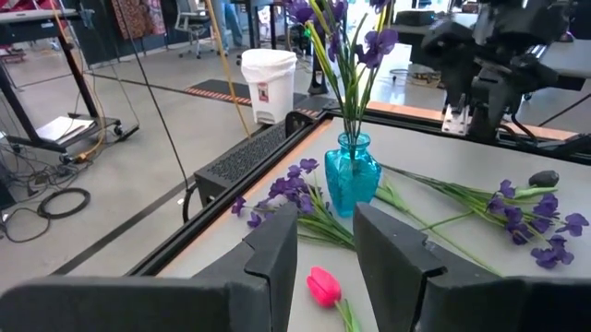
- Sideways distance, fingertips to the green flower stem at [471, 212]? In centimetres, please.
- To line the gripper up with the green flower stem at [471, 212], it needs to move 25.8 centimeters right.
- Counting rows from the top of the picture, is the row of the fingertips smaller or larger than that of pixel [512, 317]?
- The row number is smaller for the fingertips.
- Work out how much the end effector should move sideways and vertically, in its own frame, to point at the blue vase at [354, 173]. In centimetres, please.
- The sideways and vertical offset from the gripper's axis to the blue vase at [354, 173] is 6.8 centimeters right and 9.5 centimeters down.
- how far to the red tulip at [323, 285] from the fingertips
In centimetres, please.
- Straight-line range from the fingertips to the red tulip at [323, 285]: 25.4 centimeters.
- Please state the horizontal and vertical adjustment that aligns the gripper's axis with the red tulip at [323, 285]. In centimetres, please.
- The in-plane displacement from the gripper axis to the red tulip at [323, 285] amounts to 1.8 centimeters right and 18.3 centimeters down.
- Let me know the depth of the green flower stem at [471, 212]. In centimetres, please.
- The range from the camera to the green flower stem at [471, 212] is 46.2 centimeters.
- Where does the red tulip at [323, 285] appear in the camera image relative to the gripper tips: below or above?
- The red tulip at [323, 285] appears below the gripper tips in the camera image.
